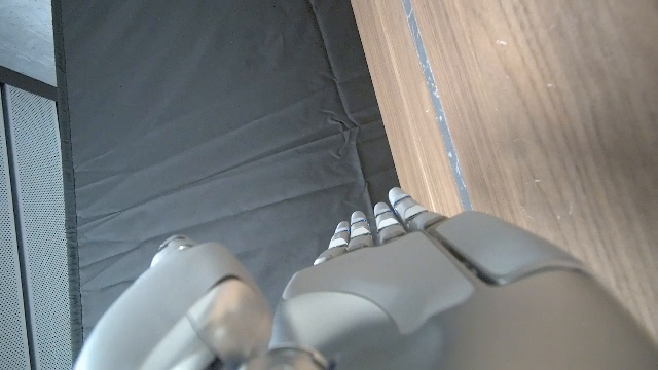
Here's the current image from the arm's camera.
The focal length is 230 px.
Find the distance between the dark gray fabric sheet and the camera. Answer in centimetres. 57.3cm
